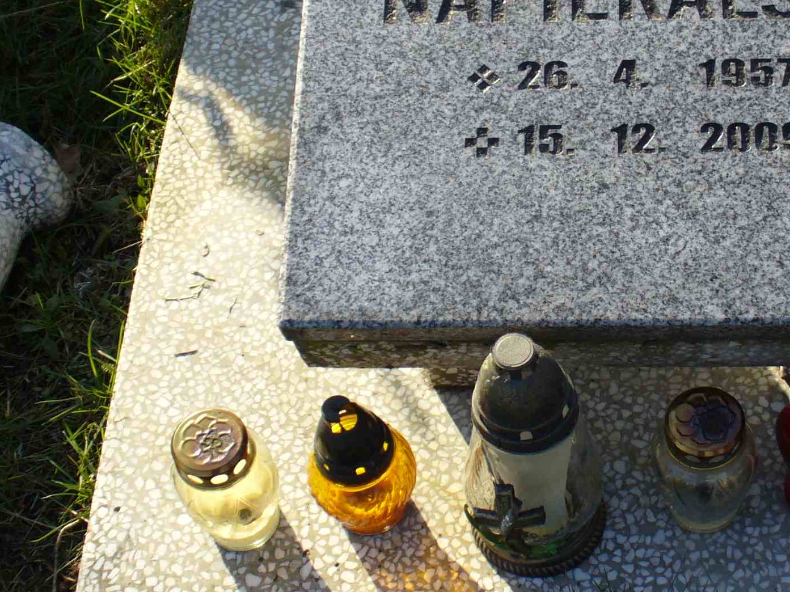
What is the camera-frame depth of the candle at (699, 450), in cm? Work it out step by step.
Edge pixels: (707, 385), (706, 532)
True size parallel to the image plane ≈ 11.7 cm
Size in pixels = √((707 - 706)² + (532 - 385)²) = 147 px
Focal length ≈ 1550 px
Depth = focal length × true size / size in pixels = 1550 × 11.7 / 147 = 123.4 cm
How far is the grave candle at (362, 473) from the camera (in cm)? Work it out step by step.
Edge pixels: (358, 403), (358, 533)
True size parallel to the image plane ≈ 10.2 cm
Size in pixels = 533 - 403 = 130 px
Depth = focal length × true size / size in pixels = 1550 × 10.2 / 130 = 121.6 cm
